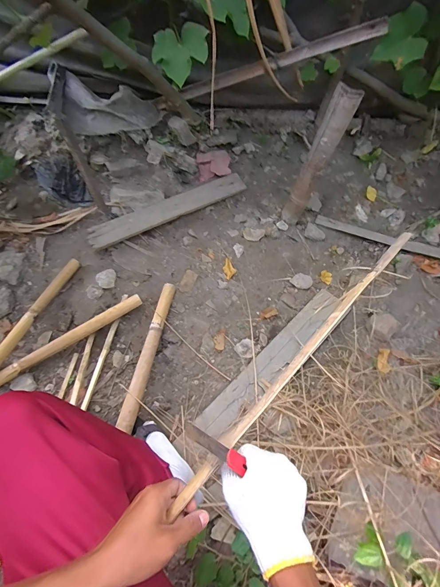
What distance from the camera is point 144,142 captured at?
3.833 feet

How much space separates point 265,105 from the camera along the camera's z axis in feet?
4.02

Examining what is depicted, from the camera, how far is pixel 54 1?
0.66 m

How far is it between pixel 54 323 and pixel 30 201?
50.8cm

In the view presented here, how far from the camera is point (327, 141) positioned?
2.686 ft

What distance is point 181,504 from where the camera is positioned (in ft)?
1.24

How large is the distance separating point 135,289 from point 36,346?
0.33 meters

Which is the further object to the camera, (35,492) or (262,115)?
(262,115)

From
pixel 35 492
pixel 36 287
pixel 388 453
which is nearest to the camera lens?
pixel 35 492

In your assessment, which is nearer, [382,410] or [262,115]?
[382,410]

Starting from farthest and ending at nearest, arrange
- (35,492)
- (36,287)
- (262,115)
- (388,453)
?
(262,115)
(36,287)
(388,453)
(35,492)

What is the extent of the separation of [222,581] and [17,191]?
1.31 m

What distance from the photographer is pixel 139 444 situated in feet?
2.05

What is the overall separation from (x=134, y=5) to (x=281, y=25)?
1.684 feet

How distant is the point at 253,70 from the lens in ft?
3.08

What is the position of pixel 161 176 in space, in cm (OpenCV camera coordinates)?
(-22.6, -45.4, 116.0)

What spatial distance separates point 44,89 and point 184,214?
756mm

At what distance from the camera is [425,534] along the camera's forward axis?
0.62 metres

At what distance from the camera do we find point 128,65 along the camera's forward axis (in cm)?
87.0

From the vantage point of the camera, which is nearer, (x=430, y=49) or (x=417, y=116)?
(x=430, y=49)

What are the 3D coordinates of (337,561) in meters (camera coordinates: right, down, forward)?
(0.244, 0.556, 0.624)

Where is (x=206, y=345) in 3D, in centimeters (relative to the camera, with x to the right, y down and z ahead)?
(-4.1, 15.4, 88.9)

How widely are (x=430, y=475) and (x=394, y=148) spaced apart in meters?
1.16
